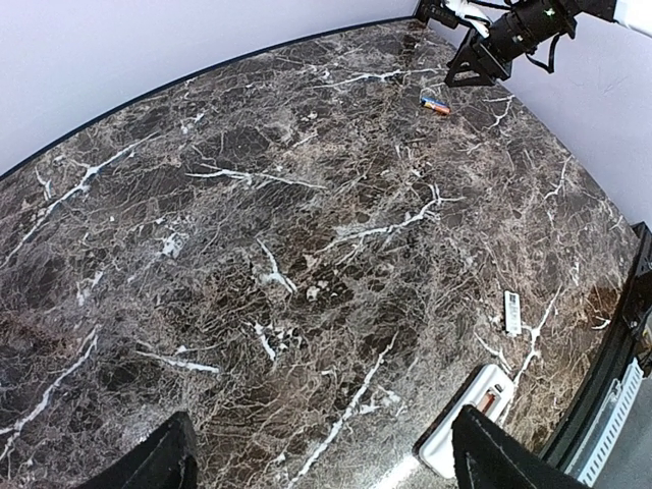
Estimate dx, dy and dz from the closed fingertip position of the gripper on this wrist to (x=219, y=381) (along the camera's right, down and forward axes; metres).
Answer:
(-0.094, 0.074, 0.211)

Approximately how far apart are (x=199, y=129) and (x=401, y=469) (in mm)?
465

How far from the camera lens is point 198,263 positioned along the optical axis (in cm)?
35.0

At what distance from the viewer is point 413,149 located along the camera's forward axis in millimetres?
473

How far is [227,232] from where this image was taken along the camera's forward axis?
0.37m

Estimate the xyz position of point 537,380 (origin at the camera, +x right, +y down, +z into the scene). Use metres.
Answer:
(0.271, 0.166, 0.350)

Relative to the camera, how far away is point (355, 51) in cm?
56.5

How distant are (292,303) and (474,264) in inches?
9.05

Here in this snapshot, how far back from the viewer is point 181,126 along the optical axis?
0.42 meters

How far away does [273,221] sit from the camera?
38.6cm

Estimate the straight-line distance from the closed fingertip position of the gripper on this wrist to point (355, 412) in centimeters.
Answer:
24.5

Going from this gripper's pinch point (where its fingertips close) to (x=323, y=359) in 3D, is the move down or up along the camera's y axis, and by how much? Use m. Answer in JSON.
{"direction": "down", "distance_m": 0.057}

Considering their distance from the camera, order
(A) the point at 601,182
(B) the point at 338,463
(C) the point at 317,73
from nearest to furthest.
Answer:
(B) the point at 338,463 → (C) the point at 317,73 → (A) the point at 601,182

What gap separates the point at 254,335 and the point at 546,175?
0.54 metres

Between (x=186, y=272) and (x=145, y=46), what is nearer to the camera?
(x=186, y=272)

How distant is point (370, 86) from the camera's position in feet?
1.72

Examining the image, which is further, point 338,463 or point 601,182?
point 601,182

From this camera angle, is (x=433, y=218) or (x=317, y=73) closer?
(x=433, y=218)

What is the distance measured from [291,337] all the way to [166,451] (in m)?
0.27

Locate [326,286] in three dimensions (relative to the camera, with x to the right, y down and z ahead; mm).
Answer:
(10, 43, 363)

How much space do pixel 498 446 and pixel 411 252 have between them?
342 millimetres

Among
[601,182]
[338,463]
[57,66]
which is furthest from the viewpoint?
[601,182]

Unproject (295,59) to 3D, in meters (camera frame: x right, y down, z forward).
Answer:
(-0.036, -0.310, 0.525)

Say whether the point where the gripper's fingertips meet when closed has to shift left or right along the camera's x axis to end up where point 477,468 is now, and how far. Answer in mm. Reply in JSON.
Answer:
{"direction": "right", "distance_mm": 41}

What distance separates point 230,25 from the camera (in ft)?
1.54

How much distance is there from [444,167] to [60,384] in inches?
21.50

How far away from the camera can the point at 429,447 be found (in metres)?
0.29
